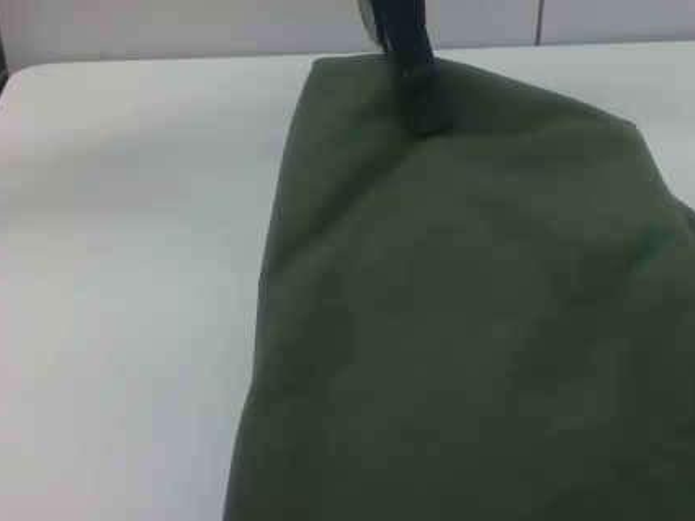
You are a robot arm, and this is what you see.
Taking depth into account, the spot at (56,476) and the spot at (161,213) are 21.3cm apart.
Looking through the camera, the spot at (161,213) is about 55.3cm away.
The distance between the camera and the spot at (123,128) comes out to 65.8cm.
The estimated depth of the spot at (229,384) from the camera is 41.5cm.
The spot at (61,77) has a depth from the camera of 73.8cm.
